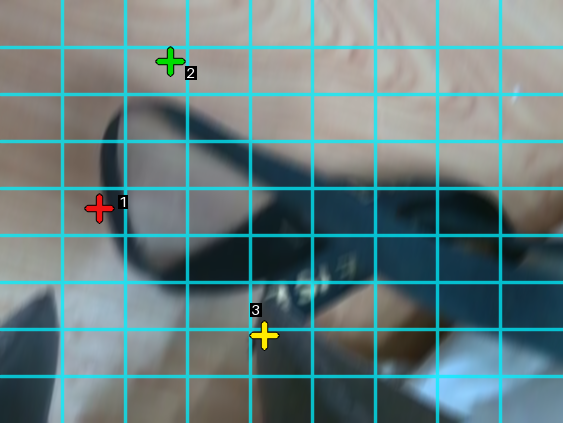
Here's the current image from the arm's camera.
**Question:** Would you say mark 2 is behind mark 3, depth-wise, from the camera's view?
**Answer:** yes

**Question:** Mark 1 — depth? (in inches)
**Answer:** 7.3 in

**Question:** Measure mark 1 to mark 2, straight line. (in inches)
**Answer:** 1.9 in

